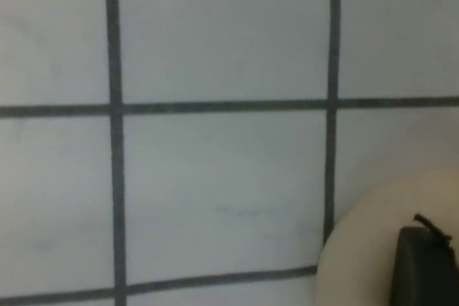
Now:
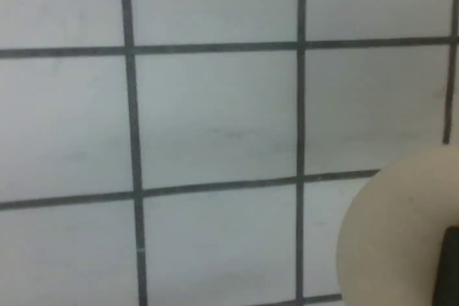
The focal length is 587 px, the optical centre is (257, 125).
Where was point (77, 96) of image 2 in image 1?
[44, 167]
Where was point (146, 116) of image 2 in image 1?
[134, 192]
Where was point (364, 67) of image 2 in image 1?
[407, 132]
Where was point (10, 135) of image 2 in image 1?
out of view
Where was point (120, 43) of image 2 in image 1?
[104, 100]
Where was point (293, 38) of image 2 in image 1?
[323, 95]
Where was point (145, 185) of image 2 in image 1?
[130, 279]
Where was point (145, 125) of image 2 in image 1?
[132, 204]
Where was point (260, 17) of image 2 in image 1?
[281, 69]
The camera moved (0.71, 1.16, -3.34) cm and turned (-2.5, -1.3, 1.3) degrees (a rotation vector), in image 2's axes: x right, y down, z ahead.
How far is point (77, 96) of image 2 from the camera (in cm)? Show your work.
In image 1: (44, 167)
Lens distortion: small
Corrected for the turn = (44, 167) rotated by (2.5, 1.3, -1.3) degrees = (60, 146)
Parallax in y = 146 − 96 = 50 px
Pixels from centre = 146 − 125 = 21 px
Depth = (focal length × move down − pixels from centre × move ahead) / parallax = (587 × 1.16 − 21 × (-3.34)) / 50 = (680.92 − (-70.14)) / 50 = 751.06 / 50 = 15.0 cm
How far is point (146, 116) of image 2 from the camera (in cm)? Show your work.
In image 1: (134, 192)
Lens distortion: small
Corrected for the turn = (134, 192) rotated by (2.5, 1.3, -1.3) degrees = (150, 169)
Parallax in y = 169 − 116 = 53 px
Pixels from centre = 169 − 125 = 44 px
Depth = (focal length × move down − pixels from centre × move ahead) / parallax = (587 × 1.16 − 44 × (-3.34)) / 53 = (680.92 − (-146.96)) / 53 = 827.88 / 53 = 15.6 cm
